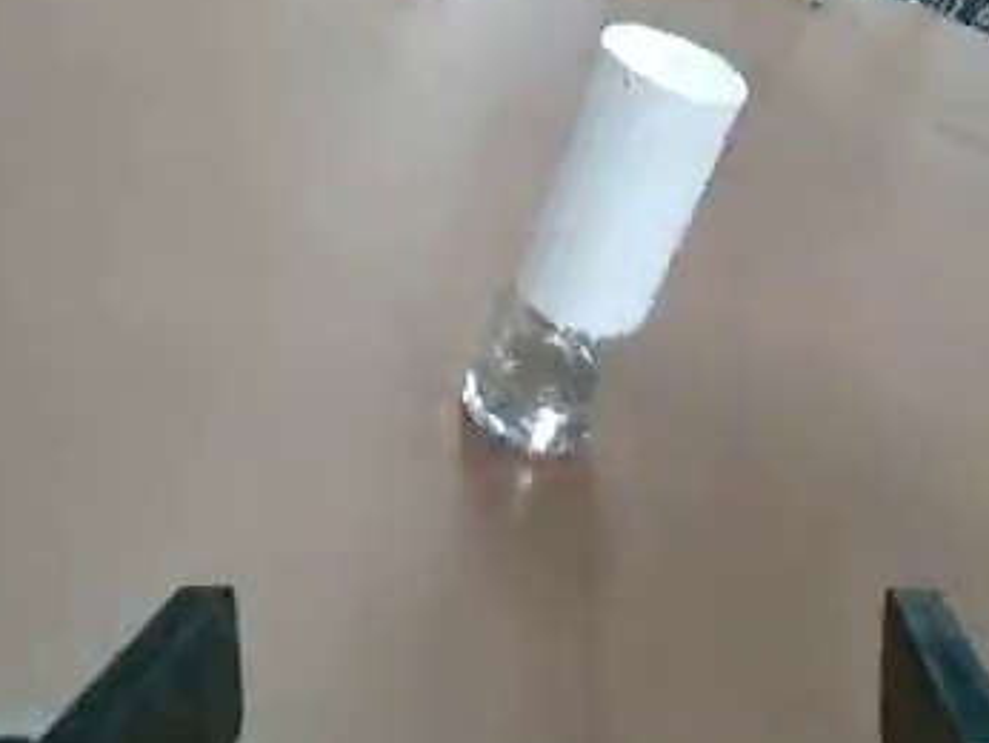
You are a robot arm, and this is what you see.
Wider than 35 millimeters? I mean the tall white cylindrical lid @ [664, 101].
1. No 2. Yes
2.
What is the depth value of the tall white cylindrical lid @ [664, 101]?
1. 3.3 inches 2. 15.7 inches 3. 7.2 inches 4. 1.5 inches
2.
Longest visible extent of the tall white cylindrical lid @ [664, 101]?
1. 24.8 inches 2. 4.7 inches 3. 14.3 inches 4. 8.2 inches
2.
